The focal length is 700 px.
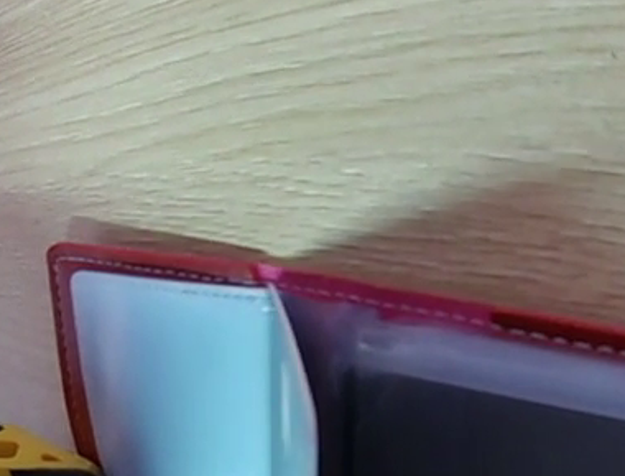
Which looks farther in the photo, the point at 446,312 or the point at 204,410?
the point at 204,410

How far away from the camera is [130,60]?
131 millimetres

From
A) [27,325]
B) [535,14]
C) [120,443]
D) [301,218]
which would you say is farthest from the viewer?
[27,325]

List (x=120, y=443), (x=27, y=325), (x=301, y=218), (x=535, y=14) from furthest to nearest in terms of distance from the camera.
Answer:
(x=27, y=325)
(x=120, y=443)
(x=301, y=218)
(x=535, y=14)

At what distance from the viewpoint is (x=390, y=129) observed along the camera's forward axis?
0.098 metres

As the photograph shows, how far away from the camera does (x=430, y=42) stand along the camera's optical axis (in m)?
0.092

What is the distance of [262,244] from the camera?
0.115 metres

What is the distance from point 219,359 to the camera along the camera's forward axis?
0.387 feet

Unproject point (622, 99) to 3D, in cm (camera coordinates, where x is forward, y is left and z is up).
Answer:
(7.7, -3.7, 1.8)

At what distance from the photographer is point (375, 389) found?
0.100m

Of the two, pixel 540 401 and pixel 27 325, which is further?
pixel 27 325

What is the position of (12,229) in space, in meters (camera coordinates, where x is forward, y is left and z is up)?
(0.169, 0.078, 0.004)

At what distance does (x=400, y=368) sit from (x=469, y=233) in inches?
0.85

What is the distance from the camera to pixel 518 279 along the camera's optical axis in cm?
8.8

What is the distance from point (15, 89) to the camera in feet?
0.528

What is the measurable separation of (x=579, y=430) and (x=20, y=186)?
0.140 metres

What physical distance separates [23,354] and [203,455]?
7.6 cm

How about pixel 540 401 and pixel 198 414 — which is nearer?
pixel 540 401

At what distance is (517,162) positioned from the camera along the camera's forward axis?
0.087 metres

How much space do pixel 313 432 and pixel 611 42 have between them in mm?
67

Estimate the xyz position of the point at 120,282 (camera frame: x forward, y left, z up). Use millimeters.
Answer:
(135, 38, -8)

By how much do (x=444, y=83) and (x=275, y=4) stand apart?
3.3 centimetres

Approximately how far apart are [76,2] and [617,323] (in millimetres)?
126
